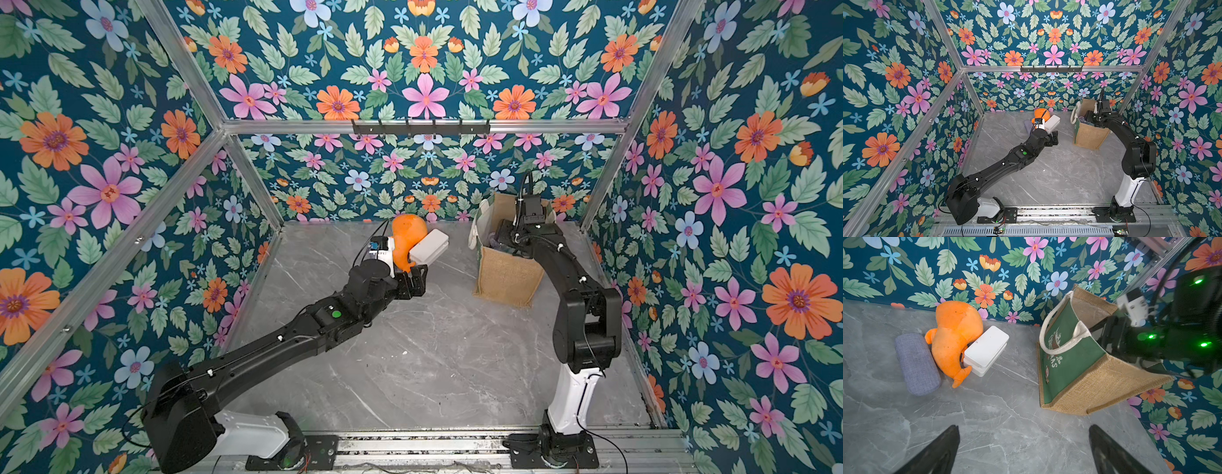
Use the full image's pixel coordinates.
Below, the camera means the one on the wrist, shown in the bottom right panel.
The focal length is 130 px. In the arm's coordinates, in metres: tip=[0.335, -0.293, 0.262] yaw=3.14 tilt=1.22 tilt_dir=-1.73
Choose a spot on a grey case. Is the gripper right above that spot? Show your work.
Grey case: at (916, 364)
Where the gripper would land: (978, 463)
Error right in the image ≈ -0.172 m
Error up in the image ≈ 0.154 m
Image right, in the arm's axes = (cos(yaw), sin(yaw)) = (cos(3.14), sin(3.14)) = (-1.000, 0.002)
Image up, in the arm's axes = (-sin(yaw), cos(yaw)) = (-0.002, -1.000)
Move = error right × image right + error up × image up = -0.172 × (-1.000, 0.002) + 0.154 × (-0.002, -1.000) = (0.172, -0.154) m
Target = tip + move = (0.335, -0.293) + (0.172, -0.154) = (0.507, -0.447) m
Length of the move = √(0.172² + (-0.154)²) = 0.231 m
Lined up (within 0.02 m)? 0.231 ≥ 0.02, so no
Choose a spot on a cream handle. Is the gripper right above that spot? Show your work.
Cream handle: at (1081, 330)
Where the gripper would land: (978, 463)
Error right in the image ≈ 0.124 m
Error up in the image ≈ 0.183 m
Image right, in the arm's axes = (cos(yaw), sin(yaw)) = (cos(3.14), sin(3.14)) = (-1.000, 0.002)
Image up, in the arm's axes = (-sin(yaw), cos(yaw)) = (-0.002, -1.000)
Move = error right × image right + error up × image up = 0.124 × (-1.000, 0.002) + 0.183 × (-0.002, -1.000) = (-0.124, -0.183) m
Target = tip + move = (0.335, -0.293) + (-0.124, -0.183) = (0.211, -0.476) m
Length of the move = √((-0.124)² + (-0.183)²) = 0.221 m
Lined up (within 0.02 m)? 0.221 ≥ 0.02, so no
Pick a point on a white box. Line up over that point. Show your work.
White box: at (986, 347)
Where the gripper would land: (978, 463)
Error right in the image ≈ -0.041 m, after correcting for the viewing angle (in raw pixels, the point is right of the landing spot)
Error up in the image ≈ 0.231 m
Image right, in the arm's axes = (cos(yaw), sin(yaw)) = (cos(3.14), sin(3.14)) = (-1.000, 0.002)
Image up, in the arm's axes = (-sin(yaw), cos(yaw)) = (-0.002, -1.000)
Move = error right × image right + error up × image up = -0.041 × (-1.000, 0.002) + 0.231 × (-0.002, -1.000) = (0.041, -0.231) m
Target = tip + move = (0.335, -0.293) + (0.041, -0.231) = (0.376, -0.524) m
Length of the move = √(0.041² + (-0.231)²) = 0.235 m
Already lined up (within 0.02 m)? 0.235 ≥ 0.02, so no
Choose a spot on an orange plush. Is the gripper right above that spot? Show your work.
Orange plush: at (955, 333)
Where the gripper would land: (978, 463)
Error right in the image ≈ -0.121 m
Error up in the image ≈ 0.236 m
Image right, in the arm's axes = (cos(yaw), sin(yaw)) = (cos(3.14), sin(3.14)) = (-1.000, 0.002)
Image up, in the arm's axes = (-sin(yaw), cos(yaw)) = (-0.002, -1.000)
Move = error right × image right + error up × image up = -0.121 × (-1.000, 0.002) + 0.236 × (-0.002, -1.000) = (0.121, -0.236) m
Target = tip + move = (0.335, -0.293) + (0.121, -0.236) = (0.456, -0.529) m
Length of the move = √(0.121² + (-0.236)²) = 0.265 m
Lined up (within 0.02 m)? 0.265 ≥ 0.02, so no
